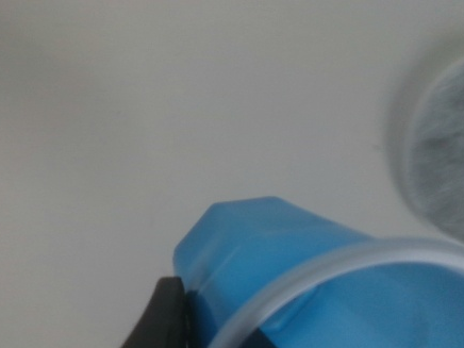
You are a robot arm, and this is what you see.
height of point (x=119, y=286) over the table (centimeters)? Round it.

0 cm

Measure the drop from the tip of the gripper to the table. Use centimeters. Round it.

9 cm

